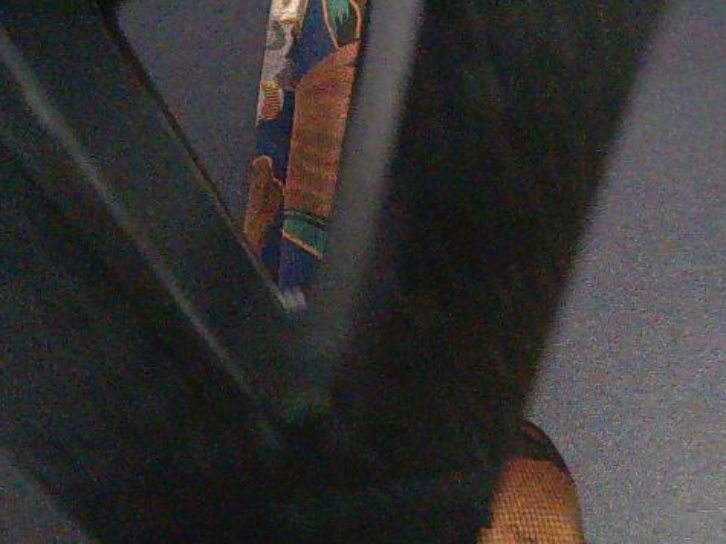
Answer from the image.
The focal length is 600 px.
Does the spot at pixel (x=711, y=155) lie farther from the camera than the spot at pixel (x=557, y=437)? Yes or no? yes
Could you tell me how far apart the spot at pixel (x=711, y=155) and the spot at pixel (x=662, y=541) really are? 8.0 cm
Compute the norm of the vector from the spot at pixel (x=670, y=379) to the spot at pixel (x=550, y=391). 2.1 cm
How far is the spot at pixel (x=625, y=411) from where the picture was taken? 10.3 cm
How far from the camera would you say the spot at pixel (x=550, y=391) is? 10.7 cm
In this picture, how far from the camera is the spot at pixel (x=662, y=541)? 9.3 cm
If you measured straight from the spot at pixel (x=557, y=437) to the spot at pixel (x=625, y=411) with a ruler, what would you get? 1.3 cm
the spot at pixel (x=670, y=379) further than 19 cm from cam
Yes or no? no
